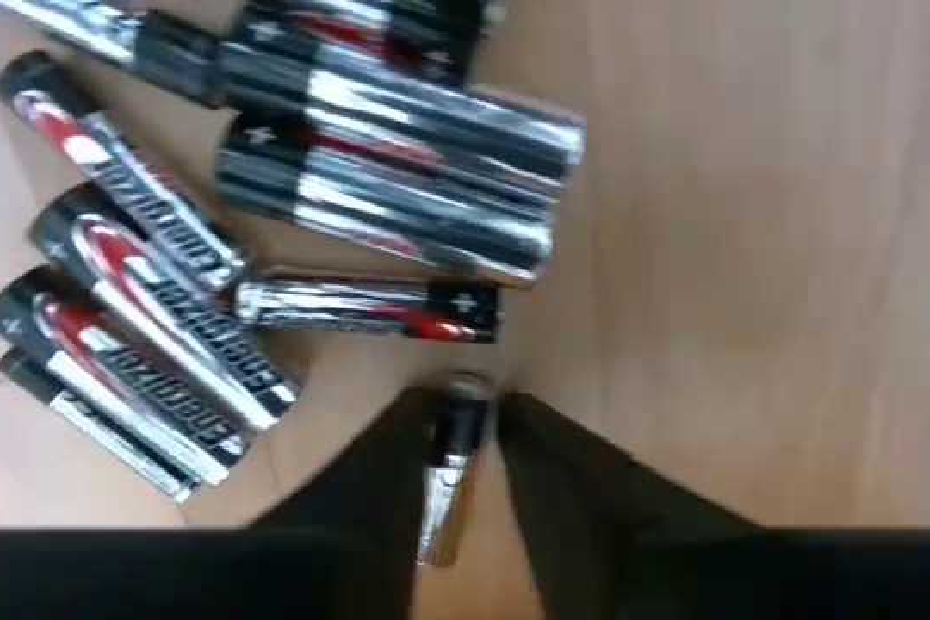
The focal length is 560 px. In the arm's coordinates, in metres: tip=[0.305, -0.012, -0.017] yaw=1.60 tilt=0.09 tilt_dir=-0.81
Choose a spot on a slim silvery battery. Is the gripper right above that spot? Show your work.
Slim silvery battery: pixel (450, 464)
Going straight down, the gripper lands at: (477, 413)
Error right in the image ≈ -0.005 m
Error up in the image ≈ -0.003 m
Image right, in the arm's axes = (cos(yaw), sin(yaw)) = (cos(1.60), sin(1.60)) = (-0.029, 1.000)
Image up, in the arm's axes = (-sin(yaw), cos(yaw)) = (-1.000, -0.029)
Move = error right × image right + error up × image up = -0.005 × (-0.029, 1.000) + (-0.003) × (-1.000, -0.029) = (0.003, -0.005) m
New position = tip + move = (0.305, -0.012) + (0.003, -0.005) = (0.308, -0.017) m
Length of the move = √(0.003² + (-0.005)²) = 0.006 m
Lined up (within 0.02 m)? 0.006 < 0.02, so yes
